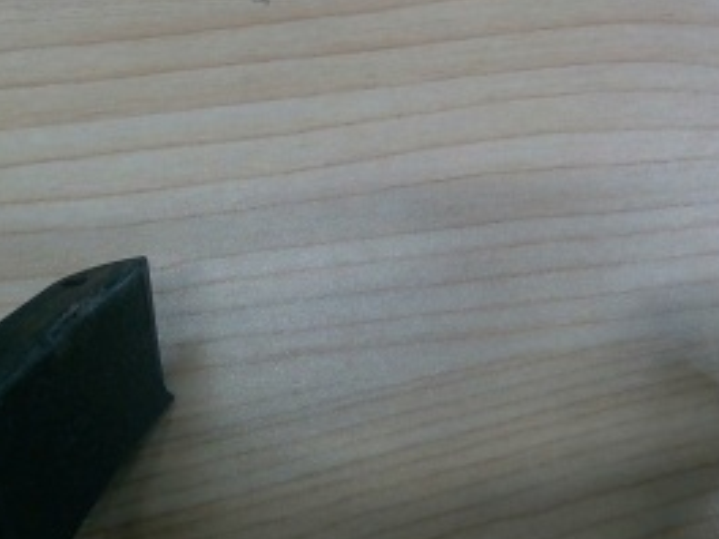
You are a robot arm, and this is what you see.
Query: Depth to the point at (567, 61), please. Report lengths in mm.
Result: 121 millimeters
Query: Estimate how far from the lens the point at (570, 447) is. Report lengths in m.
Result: 0.090 meters
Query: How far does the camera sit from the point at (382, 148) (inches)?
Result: 4.5 inches
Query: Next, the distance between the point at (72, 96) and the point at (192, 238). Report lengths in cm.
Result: 4.3 centimeters
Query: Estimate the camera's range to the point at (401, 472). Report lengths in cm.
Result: 8.9 centimeters
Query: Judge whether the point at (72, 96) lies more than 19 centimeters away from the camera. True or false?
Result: false
